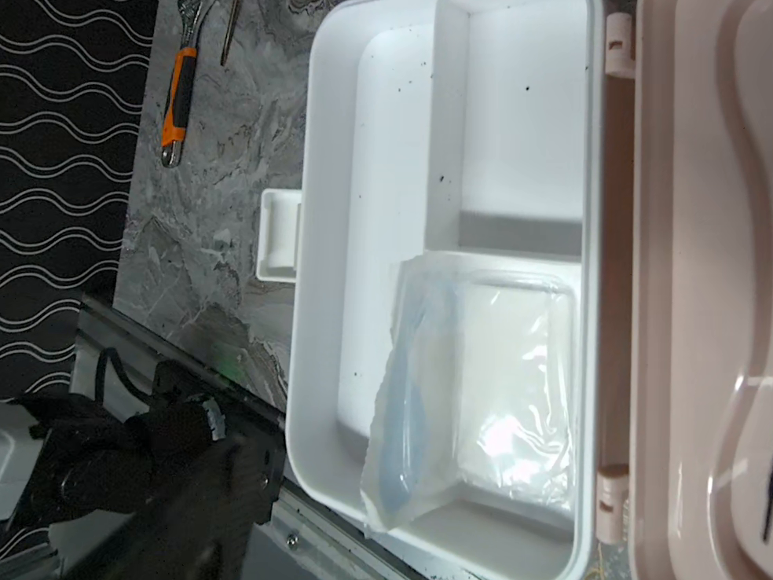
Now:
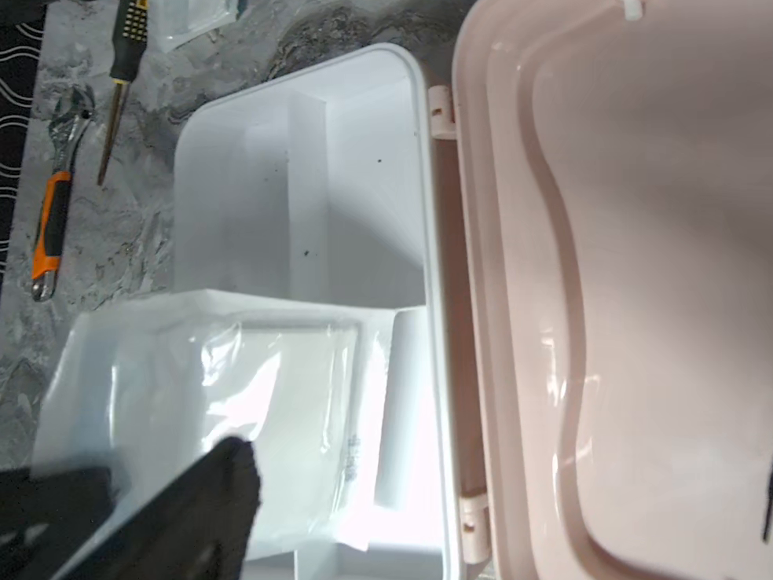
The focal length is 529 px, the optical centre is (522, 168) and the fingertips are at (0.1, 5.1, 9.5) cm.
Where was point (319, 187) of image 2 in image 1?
[458, 109]
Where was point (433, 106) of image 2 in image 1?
[611, 37]
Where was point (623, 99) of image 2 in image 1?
out of view
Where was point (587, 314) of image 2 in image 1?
out of view
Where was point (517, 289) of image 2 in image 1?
[687, 261]
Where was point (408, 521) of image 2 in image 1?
[539, 477]
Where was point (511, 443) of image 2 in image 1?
[658, 430]
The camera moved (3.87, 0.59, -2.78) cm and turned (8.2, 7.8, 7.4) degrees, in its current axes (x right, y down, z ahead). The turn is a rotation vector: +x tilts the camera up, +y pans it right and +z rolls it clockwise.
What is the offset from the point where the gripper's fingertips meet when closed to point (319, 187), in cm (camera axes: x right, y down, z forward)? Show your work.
Match in image 1: (458, 109)
Lens distortion: small
Without the rotation = (458, 109) rotated by (-8.2, -7.8, -7.4) degrees = (381, 198)
Shift in x = 381 - 319 = 62 px
Pixels from centre = 381 - 522 = -141 px
Depth = (focal length * move right - pixels from centre * move ahead) / shift = (529 * 3.87 - (-141) * (-2.78)) / 62 = (2047.23 - 391.98) / 62 = 1655.25 / 62 = 26.7 cm
Right of the camera = (x - centre x) * depth / focal length = (319 - 522) * 26.7 / 529 = -10.2 cm
Down from the camera = (y - centre y) * depth / focal length = (187 - 168) * 26.7 / 529 = 1.0 cm
From the fingertips = (right, down, depth) - fingertips = (-10.2, 1.0, 26.7) - (0.1, 5.1, 9.5) = (-10.3, -4.1, 17.2) cm
Between the fingers? no
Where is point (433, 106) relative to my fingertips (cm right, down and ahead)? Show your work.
Match in image 1: (611, 37)
Lens distortion: small
Without the rotation = (611, 37) rotated by (-8.2, -7.8, -7.4) degrees = (525, 111)
Shift in x = 525 - 433 = 92 px
Pixels from centre = 525 - 522 = 3 px
Depth = (focal length * move right - pixels from centre * move ahead) / shift = (529 * 3.87 - 3 * (-2.78)) / 92 = (2047.23 - (-8.34)) / 92 = 2055.57 / 92 = 22.3 cm
Right of the camera = (x - centre x) * depth / focal length = (433 - 522) * 22.3 / 529 = -3.8 cm
Down from the camera = (y - centre y) * depth / focal length = (106 - 168) * 22.3 / 529 = -2.6 cm
From the fingertips = (right, down, depth) - fingertips = (-3.8, -2.6, 22.3) - (0.1, 5.1, 9.5) = (-3.9, -7.7, 12.8) cm
Between the fingers? no
